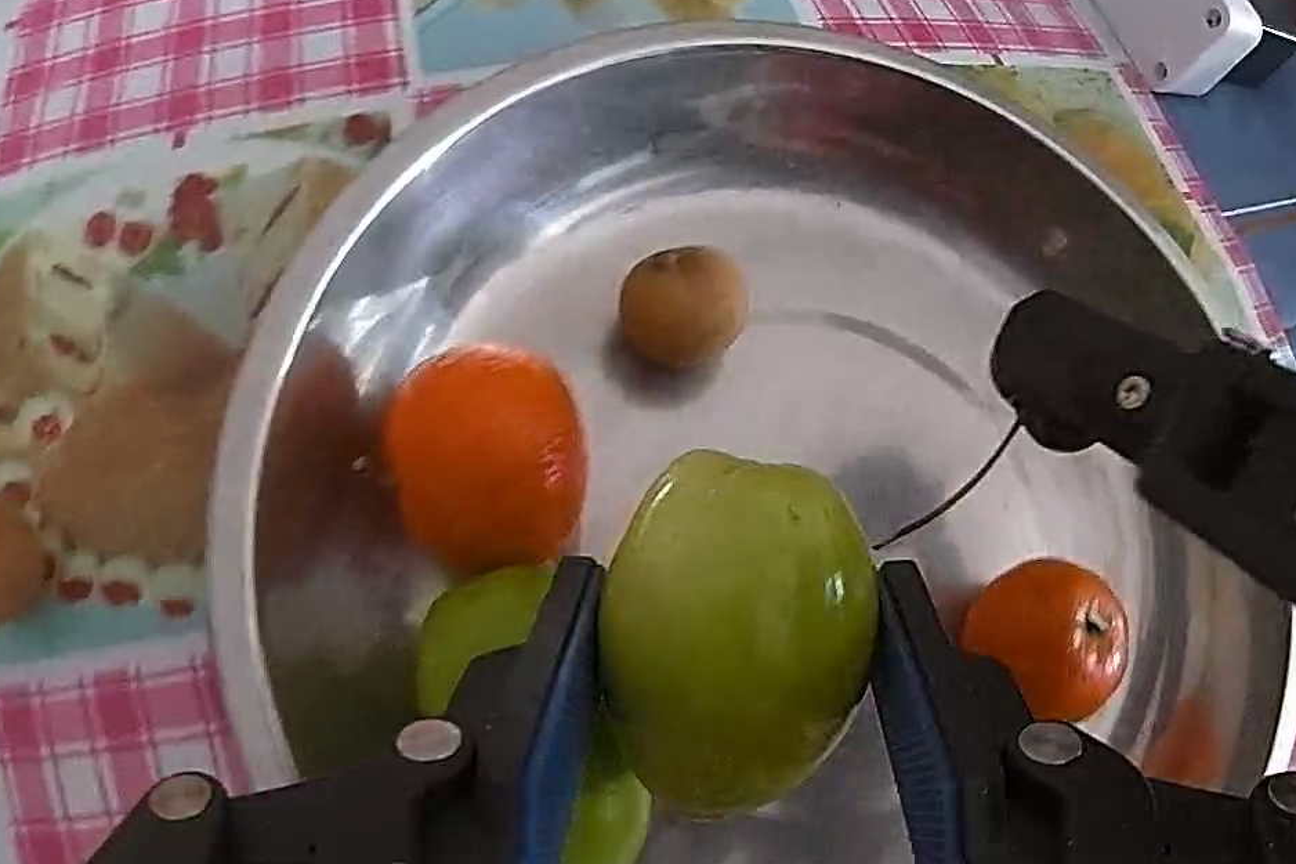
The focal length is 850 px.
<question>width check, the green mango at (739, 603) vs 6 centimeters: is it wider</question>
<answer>No.</answer>
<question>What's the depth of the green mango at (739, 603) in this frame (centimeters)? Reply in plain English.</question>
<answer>In camera coordinates, the green mango at (739, 603) has a depth of 10 centimeters.</answer>
